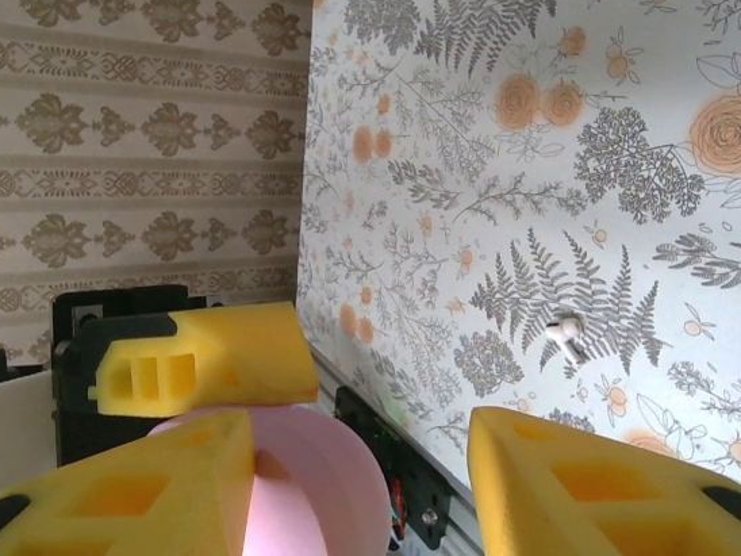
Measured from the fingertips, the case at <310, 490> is 0.014 metres away.
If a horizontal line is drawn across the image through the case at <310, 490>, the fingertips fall above it.
